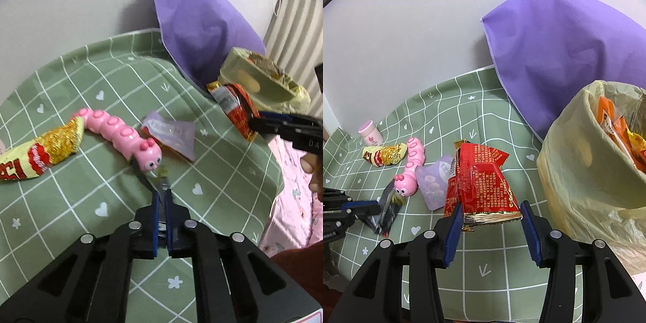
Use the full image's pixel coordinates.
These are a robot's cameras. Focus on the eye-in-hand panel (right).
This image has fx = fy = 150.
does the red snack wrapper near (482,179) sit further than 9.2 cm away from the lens Yes.
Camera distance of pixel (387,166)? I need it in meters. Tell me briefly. The range from the camera to pixel (387,166) is 0.283 m.
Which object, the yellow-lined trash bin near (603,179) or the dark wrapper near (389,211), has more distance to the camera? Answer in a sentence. In terms of distance to the camera, between the yellow-lined trash bin near (603,179) and the dark wrapper near (389,211) the larger belongs to the dark wrapper.
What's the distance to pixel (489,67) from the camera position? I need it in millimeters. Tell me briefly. Pixel (489,67) sits 265 mm from the camera.
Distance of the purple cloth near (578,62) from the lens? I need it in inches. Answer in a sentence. The z-distance from the camera to the purple cloth near (578,62) is 7.3 in.
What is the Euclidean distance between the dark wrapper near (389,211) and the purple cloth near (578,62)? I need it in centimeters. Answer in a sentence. The dark wrapper near (389,211) and the purple cloth near (578,62) are 39.0 cm apart.
